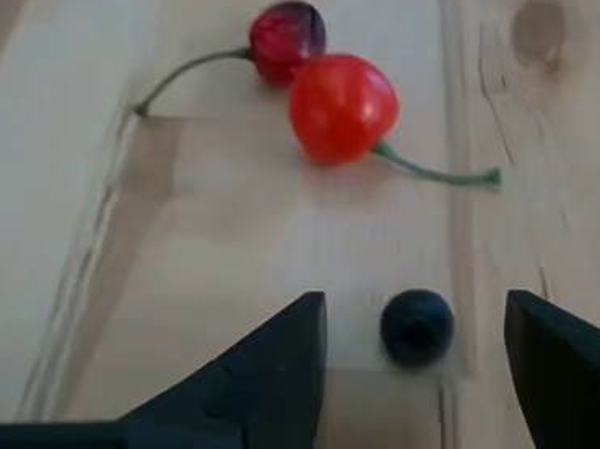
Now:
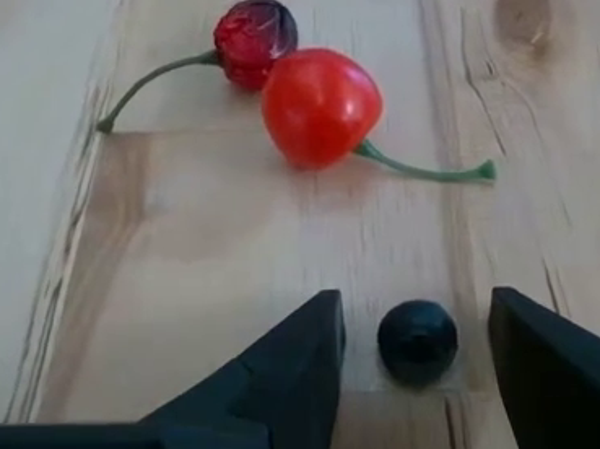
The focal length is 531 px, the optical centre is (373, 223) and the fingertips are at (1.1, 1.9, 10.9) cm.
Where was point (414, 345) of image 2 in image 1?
[414, 330]
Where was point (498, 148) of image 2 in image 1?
[506, 157]
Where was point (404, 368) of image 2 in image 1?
[403, 352]
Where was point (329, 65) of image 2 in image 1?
[353, 70]
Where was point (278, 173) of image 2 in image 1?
[299, 166]
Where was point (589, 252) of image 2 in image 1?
[584, 262]
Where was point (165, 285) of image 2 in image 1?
[186, 262]
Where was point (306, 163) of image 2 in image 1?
[326, 159]
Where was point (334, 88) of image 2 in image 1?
[356, 91]
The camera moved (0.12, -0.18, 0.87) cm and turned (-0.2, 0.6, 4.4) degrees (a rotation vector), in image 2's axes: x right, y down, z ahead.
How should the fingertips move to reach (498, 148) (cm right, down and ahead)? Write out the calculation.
In image 1: (506, 157)
Lens distortion: small
Corrected for the turn = (506, 157) rotated by (0.2, -0.6, -4.4) degrees = (495, 146)
Parallax in x = 495 - 498 = -3 px, too small to triangulate
Depth: about 13.2 cm
Right of the camera = (x - centre x) * depth / focal length = (498 - 373) * 13.2 / 531 = 3.1 cm
Down from the camera = (y - centre y) * depth / focal length = (148 - 223) * 13.2 / 531 = -1.9 cm
Offset = (right, down, depth) - fingertips = (3.1, -1.9, 13.2) - (1.1, 1.9, 10.9) = (2.0, -3.8, 2.3) cm
Would closing now pinch that exact spot? no
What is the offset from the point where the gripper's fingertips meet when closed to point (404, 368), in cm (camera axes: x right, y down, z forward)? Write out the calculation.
In image 1: (403, 352)
Lens distortion: small
Corrected for the turn = (403, 352) rotated by (0.2, -0.6, -4.4) degrees = (407, 347)
Parallax in y = 347 - 368 = -21 px
Pixels from centre = 347 - 223 = 124 px
Depth = (focal length * move down - pixels from centre * move ahead) / parallax = (531 * (-0.18) - 124 * 0.87) / (-21) = (-95.58 - 107.88) / (-21) = -203.46 / (-21) = 9.7 cm
Right of the camera = (x - centre x) * depth / focal length = (404 - 373) * 9.7 / 531 = 0.6 cm
Down from the camera = (y - centre y) * depth / focal length = (368 - 223) * 9.7 / 531 = 2.6 cm
Offset = (right, down, depth) - fingertips = (0.6, 2.6, 9.7) - (1.1, 1.9, 10.9) = (-0.5, 0.7, -1.2) cm
Would closing now pinch that exact spot? yes
